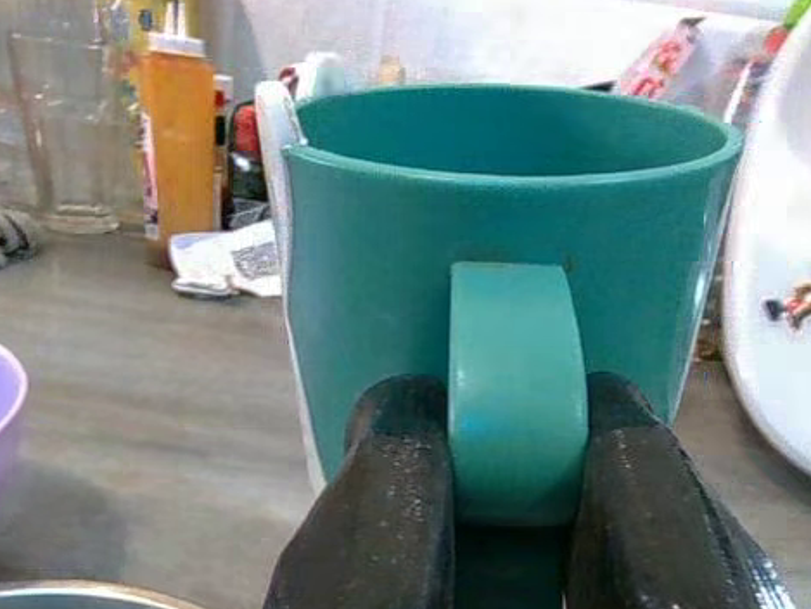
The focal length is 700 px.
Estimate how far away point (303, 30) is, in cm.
65.1
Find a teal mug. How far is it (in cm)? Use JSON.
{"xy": [510, 243], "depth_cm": 9.1}
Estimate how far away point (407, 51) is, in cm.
63.2
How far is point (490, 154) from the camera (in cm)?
16.9
